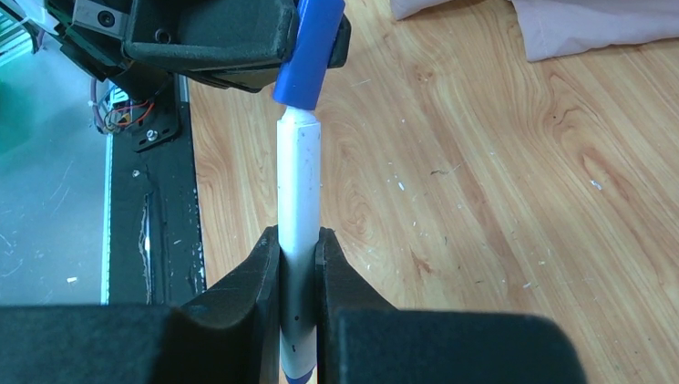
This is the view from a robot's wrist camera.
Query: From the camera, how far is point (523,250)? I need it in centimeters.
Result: It's about 31.2 cm away.
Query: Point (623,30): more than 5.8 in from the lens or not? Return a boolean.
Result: True
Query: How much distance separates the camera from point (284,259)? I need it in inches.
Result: 4.2 in or so.
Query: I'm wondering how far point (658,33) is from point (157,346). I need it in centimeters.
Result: Somewhere around 43.4 cm.
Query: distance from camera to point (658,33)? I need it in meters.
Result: Point (658,33) sits about 0.333 m away.
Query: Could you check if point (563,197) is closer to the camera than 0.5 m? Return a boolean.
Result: True
